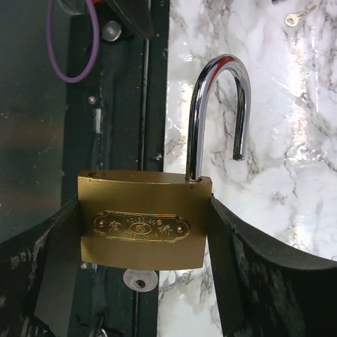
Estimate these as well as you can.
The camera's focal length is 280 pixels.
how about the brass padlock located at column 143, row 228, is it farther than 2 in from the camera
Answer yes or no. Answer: Yes
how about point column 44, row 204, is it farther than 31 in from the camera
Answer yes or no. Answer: No
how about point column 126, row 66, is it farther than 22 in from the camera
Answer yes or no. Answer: No
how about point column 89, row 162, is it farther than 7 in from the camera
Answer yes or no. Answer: Yes
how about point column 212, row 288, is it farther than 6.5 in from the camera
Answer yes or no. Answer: Yes
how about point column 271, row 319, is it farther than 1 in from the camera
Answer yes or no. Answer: Yes
